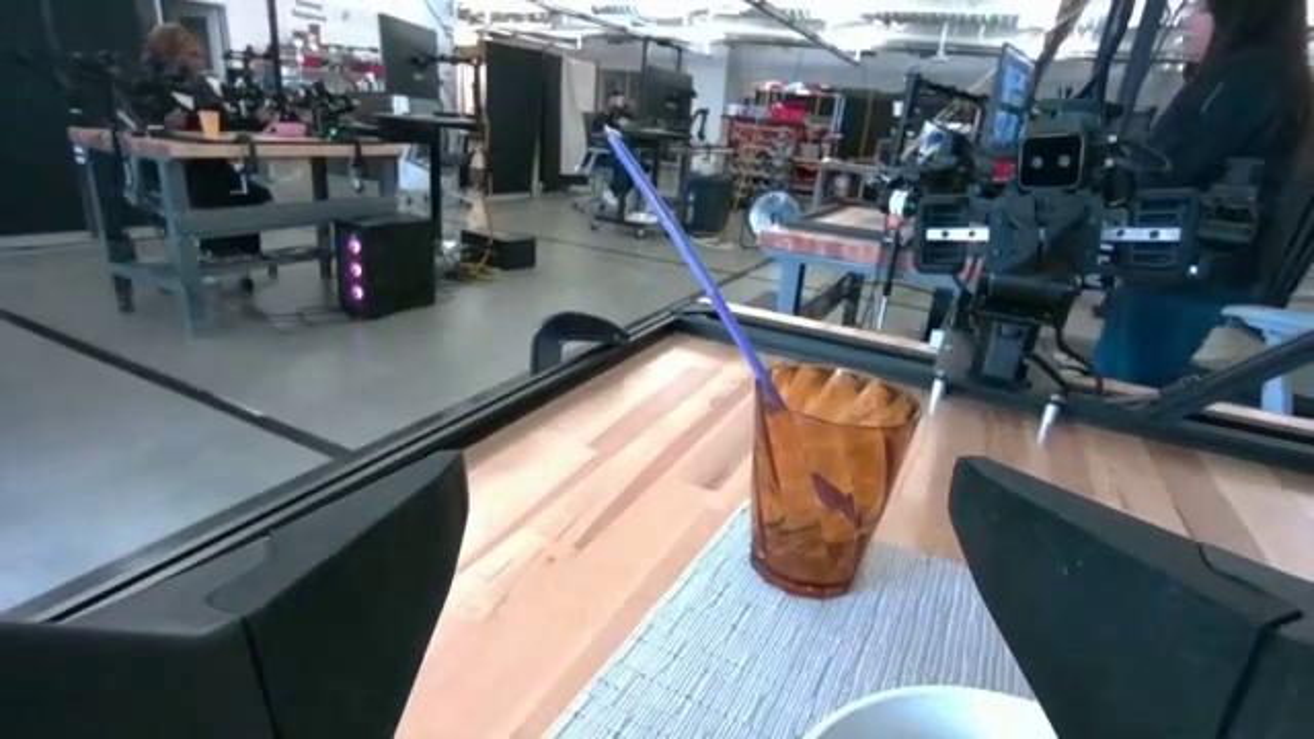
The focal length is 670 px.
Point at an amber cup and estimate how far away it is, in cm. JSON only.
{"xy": [832, 440], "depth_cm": 33.8}
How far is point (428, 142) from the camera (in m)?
3.957
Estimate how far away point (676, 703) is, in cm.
31.0
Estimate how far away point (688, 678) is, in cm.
32.3
